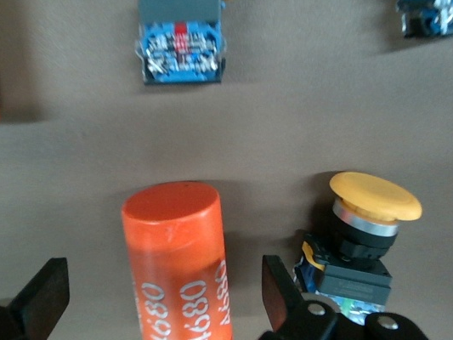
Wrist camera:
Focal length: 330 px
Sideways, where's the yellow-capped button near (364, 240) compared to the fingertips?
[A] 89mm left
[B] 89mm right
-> B
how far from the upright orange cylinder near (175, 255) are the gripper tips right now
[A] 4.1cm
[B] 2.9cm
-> B
